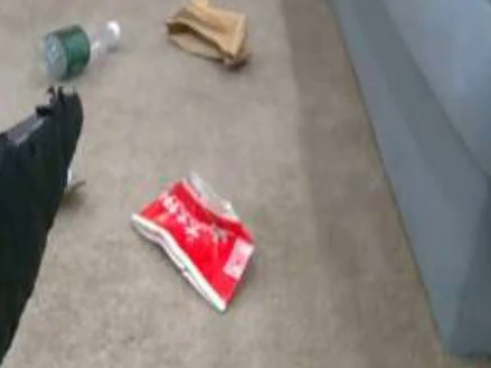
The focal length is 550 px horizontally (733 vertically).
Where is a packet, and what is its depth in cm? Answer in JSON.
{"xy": [196, 239], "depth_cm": 68.6}
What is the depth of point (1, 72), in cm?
97.8
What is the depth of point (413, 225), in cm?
71.6
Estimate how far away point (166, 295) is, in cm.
63.8
